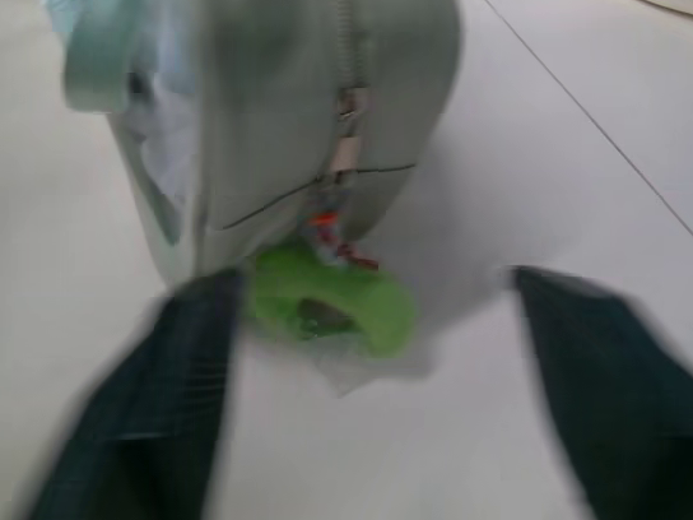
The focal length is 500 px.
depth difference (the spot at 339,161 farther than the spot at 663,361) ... 109 millimetres
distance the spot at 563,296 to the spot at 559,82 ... 335 millimetres
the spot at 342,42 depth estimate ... 149 millimetres
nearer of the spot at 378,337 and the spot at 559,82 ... the spot at 378,337
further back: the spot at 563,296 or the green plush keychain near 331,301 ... the green plush keychain near 331,301
